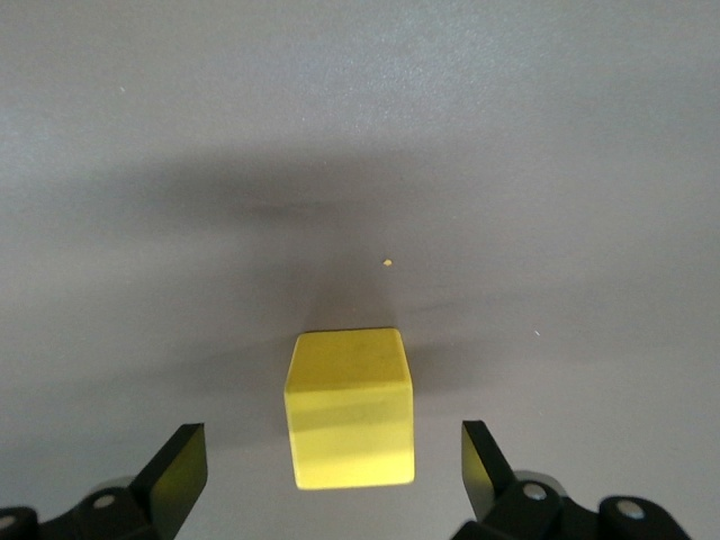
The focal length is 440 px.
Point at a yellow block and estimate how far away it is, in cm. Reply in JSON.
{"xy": [350, 408], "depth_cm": 17.0}
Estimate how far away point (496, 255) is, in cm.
20.3
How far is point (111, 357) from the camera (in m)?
0.213
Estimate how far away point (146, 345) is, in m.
0.212
